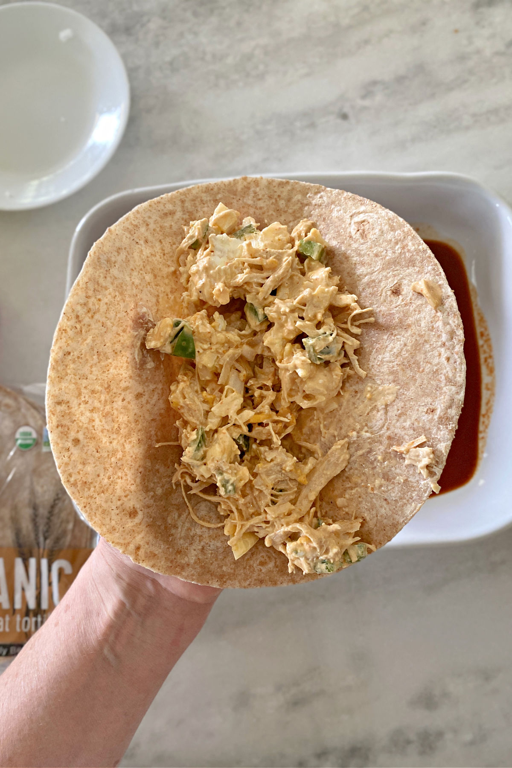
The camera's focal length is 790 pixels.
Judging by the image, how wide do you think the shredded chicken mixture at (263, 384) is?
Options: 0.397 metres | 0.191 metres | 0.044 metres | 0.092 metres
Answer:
0.092 metres
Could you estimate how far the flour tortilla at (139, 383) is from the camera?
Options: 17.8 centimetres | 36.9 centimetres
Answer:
36.9 centimetres
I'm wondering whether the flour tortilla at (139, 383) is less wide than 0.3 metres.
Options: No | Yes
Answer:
Yes
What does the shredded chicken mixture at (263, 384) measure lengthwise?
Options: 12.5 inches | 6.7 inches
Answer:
6.7 inches
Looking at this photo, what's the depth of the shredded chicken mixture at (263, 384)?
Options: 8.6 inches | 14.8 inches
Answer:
14.8 inches
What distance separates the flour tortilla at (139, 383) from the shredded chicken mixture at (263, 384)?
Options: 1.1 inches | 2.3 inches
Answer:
2.3 inches
